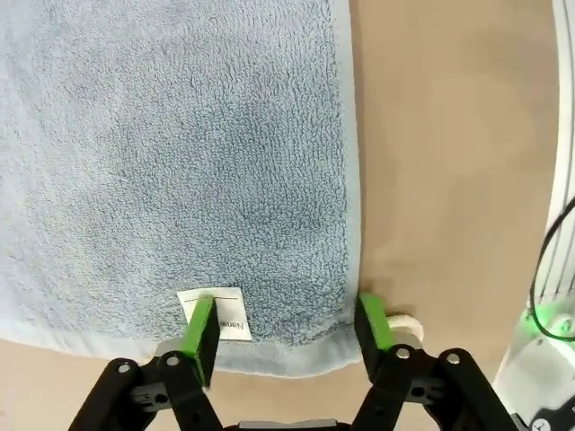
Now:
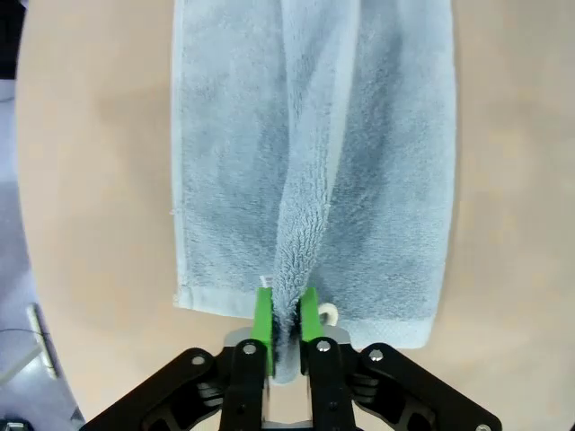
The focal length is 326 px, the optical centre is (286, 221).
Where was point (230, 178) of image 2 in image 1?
out of view
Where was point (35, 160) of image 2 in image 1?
out of view
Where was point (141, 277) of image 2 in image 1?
out of view
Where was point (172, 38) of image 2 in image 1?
out of view
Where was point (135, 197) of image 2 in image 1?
out of view
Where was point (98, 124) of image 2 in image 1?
out of view
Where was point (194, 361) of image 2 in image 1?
on the gripper
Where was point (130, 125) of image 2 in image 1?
out of view
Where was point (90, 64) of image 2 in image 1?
out of view
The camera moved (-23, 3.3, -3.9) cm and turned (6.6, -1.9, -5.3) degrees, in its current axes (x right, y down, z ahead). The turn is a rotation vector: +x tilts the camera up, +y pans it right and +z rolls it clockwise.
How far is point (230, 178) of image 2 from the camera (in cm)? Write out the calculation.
In image 1: out of view, so can't triangulate
Estimated depth: about 18.9 cm
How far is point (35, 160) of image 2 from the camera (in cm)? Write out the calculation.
In image 1: out of view, so can't triangulate
Estimated depth: about 19.9 cm
